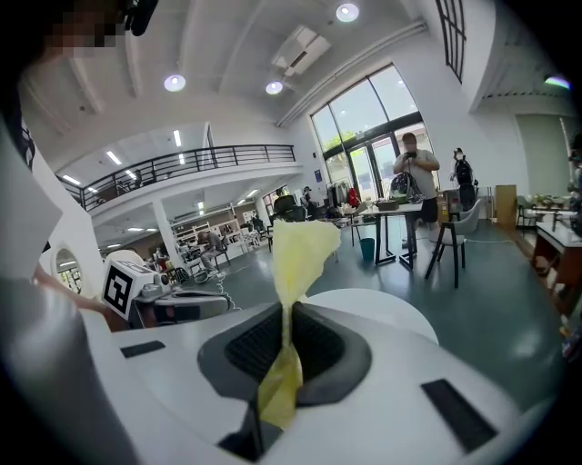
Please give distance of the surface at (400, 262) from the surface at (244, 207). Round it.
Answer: 243 inches
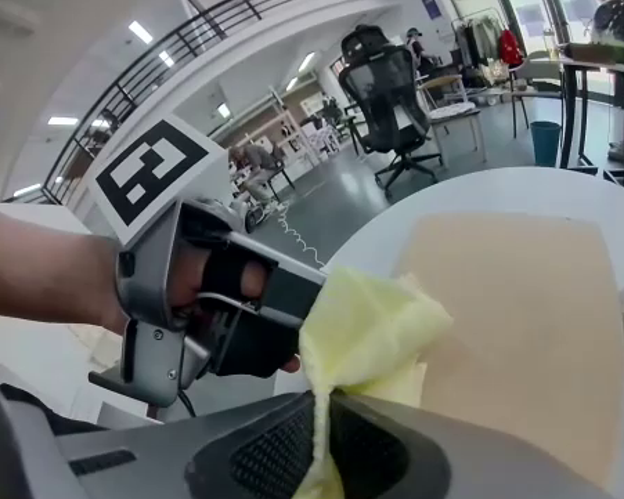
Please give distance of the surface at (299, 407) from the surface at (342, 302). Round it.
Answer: 2 inches
